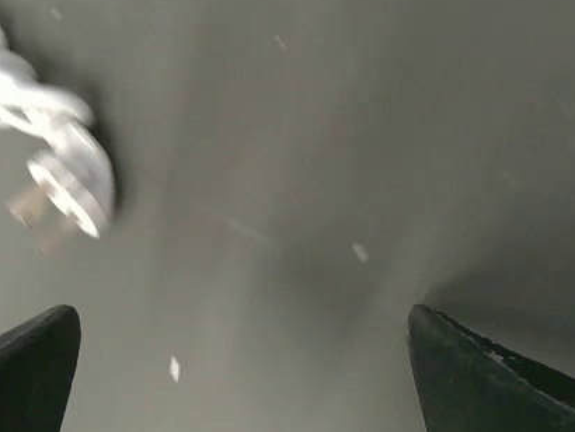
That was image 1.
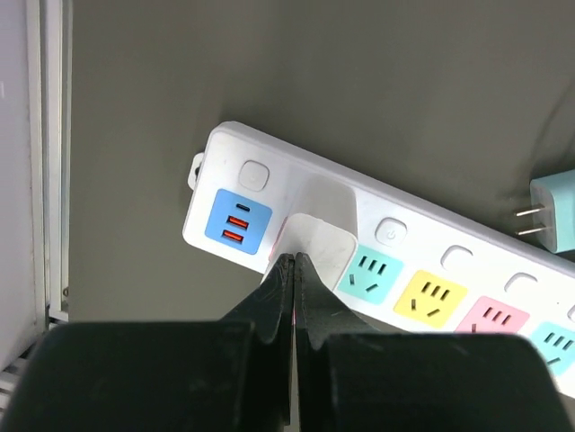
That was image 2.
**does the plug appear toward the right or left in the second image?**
Right

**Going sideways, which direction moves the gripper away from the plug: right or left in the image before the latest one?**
Right

